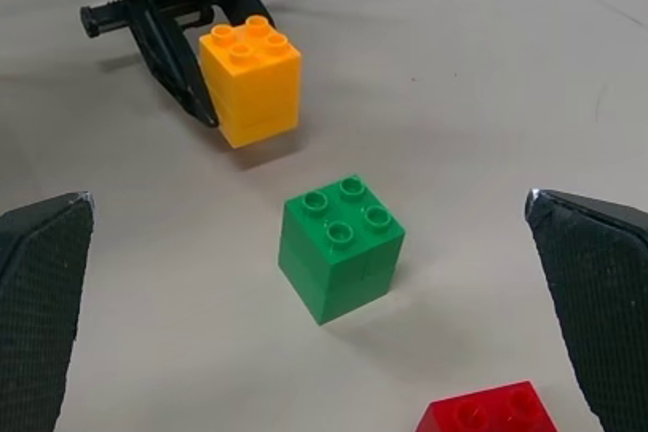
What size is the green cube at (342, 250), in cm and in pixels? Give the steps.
Physical size ≈ 4.4 cm
Opposite edges: (314, 190), (367, 302)
Size in pixels = √((367 − 314)² + (302 − 190)²) = 124 px
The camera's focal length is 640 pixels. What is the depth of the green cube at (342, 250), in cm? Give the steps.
Depth = focal length × physical size ÷ size in pixels = 640 × 4.4 ÷ 124 = 22.7 cm
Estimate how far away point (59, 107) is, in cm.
30.1
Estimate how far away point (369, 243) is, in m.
0.207
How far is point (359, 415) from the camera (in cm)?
19.5
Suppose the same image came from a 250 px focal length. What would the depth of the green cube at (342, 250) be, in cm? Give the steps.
Depth = focal length × physical size ÷ size in pixels = 250 × 4.4 ÷ 124 = 8.9 cm
